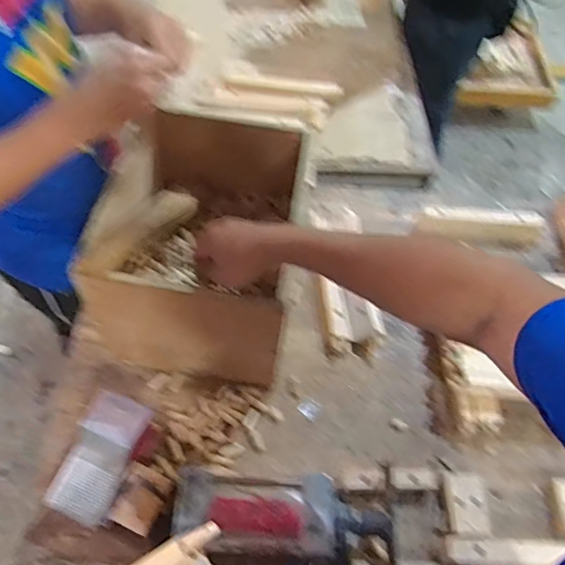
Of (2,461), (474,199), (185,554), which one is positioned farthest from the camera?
(474,199)

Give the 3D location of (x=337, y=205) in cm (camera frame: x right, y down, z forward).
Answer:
(10.6, -14.8, 99.4)

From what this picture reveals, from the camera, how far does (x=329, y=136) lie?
109.9cm

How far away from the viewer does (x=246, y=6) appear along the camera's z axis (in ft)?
4.55

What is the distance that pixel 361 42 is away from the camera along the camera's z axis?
1295mm

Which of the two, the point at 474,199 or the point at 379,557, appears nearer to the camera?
the point at 379,557

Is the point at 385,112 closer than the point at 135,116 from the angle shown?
No

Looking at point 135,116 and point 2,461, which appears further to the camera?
point 2,461

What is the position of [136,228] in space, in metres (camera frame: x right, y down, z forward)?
(-0.190, -0.069, 0.662)

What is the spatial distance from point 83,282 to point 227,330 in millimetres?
183

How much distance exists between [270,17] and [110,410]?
111.1 cm

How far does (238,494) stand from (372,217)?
60.6 centimetres

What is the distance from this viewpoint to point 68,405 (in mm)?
752

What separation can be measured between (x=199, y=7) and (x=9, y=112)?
0.99 metres

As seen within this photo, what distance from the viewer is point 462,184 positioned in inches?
90.55

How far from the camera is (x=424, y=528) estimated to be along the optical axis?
694mm

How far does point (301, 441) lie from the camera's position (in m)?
0.75

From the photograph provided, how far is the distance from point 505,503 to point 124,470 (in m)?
0.53

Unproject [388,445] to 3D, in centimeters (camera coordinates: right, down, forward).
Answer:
(15.8, 24.2, 75.6)

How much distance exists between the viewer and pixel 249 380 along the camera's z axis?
2.492 ft

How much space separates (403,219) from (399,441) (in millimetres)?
436

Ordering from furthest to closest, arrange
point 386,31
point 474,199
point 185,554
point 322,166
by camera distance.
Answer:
point 474,199 → point 386,31 → point 322,166 → point 185,554

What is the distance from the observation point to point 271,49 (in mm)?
1280
